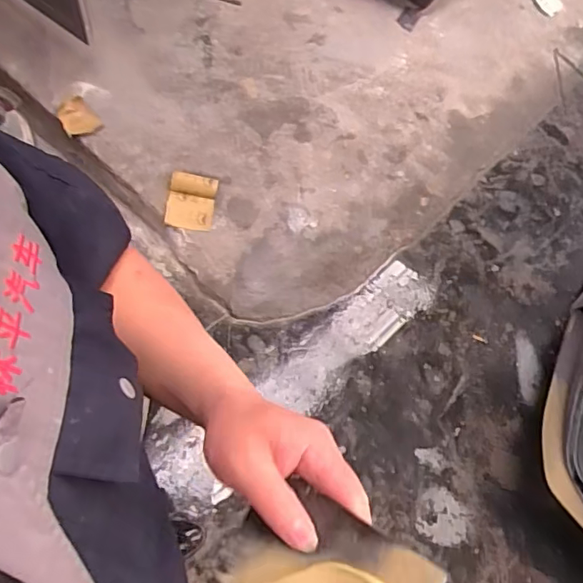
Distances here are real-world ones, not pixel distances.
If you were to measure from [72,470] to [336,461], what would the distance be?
0.460 feet

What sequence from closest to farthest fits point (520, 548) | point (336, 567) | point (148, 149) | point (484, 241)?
1. point (336, 567)
2. point (520, 548)
3. point (148, 149)
4. point (484, 241)

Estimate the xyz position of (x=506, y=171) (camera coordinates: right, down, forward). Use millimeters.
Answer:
(816, -458, 2017)

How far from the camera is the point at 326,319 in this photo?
1.615 meters

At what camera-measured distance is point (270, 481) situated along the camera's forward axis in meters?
0.300

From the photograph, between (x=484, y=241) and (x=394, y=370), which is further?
(x=484, y=241)

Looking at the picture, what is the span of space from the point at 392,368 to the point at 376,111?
95.1 cm

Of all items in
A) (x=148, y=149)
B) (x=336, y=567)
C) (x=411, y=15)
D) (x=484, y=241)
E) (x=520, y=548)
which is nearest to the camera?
(x=336, y=567)

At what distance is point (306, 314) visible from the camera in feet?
5.283

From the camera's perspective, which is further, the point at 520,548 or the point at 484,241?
the point at 484,241

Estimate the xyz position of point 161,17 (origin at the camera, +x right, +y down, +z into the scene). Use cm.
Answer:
(-43.2, -90.7, 175.6)

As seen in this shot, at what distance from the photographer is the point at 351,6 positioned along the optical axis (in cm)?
204.2

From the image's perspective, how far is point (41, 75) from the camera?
1683mm

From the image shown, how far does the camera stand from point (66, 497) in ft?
0.871

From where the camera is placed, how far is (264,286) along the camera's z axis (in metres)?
1.620

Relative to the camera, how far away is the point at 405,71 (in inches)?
78.90

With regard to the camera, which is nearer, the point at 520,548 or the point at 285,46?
the point at 520,548

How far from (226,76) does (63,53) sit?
0.510 m

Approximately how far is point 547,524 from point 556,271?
84.8cm

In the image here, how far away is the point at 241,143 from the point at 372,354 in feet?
2.614

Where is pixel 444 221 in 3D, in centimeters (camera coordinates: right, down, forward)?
(53.5, -24.4, 186.1)

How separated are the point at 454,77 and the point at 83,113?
4.580 feet

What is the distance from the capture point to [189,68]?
1.758 metres
